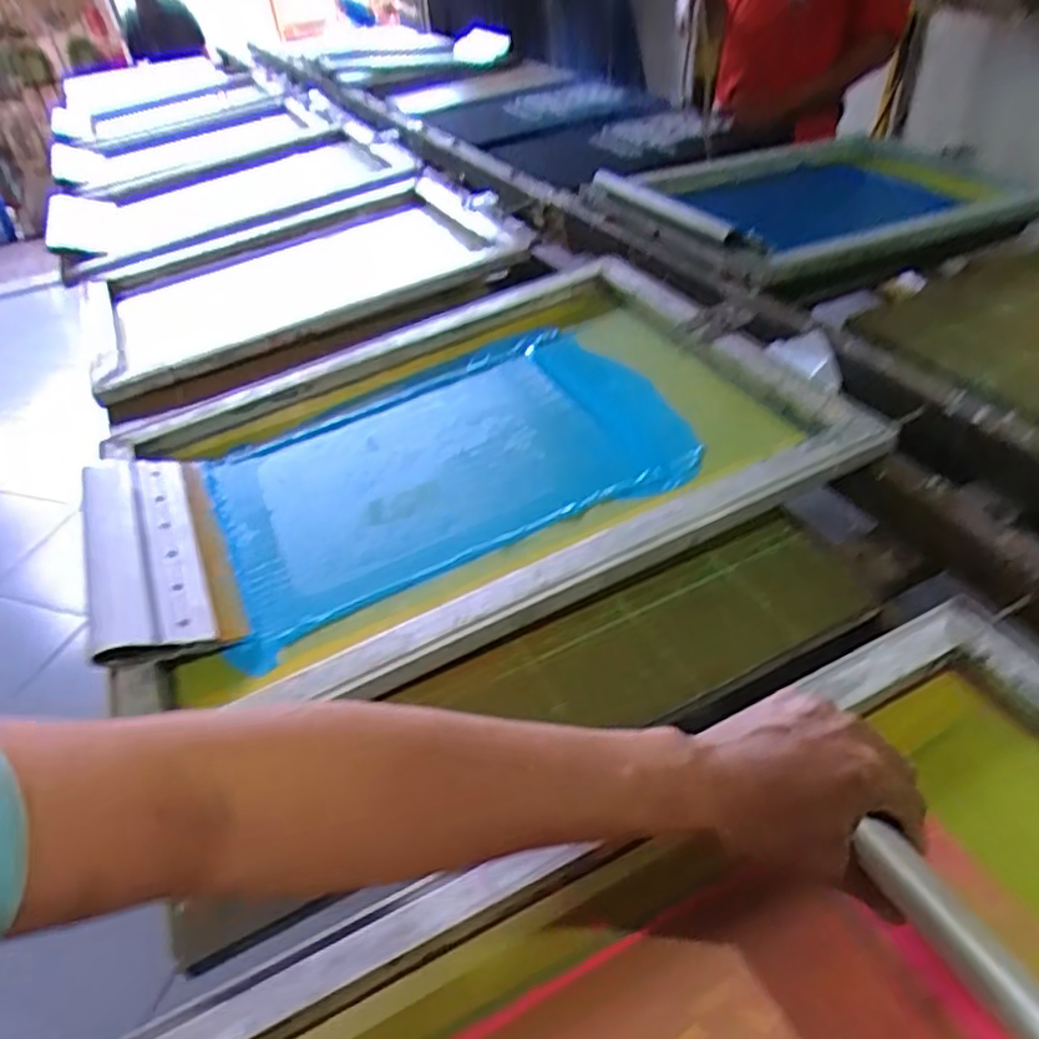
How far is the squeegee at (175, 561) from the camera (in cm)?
73.1
